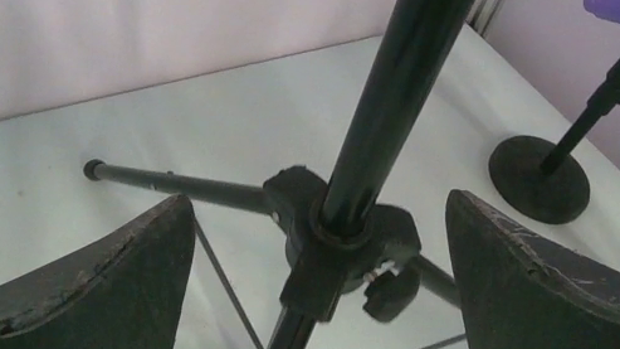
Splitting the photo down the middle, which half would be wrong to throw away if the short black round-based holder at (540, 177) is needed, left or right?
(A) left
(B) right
B

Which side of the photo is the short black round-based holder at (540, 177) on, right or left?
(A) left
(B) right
B

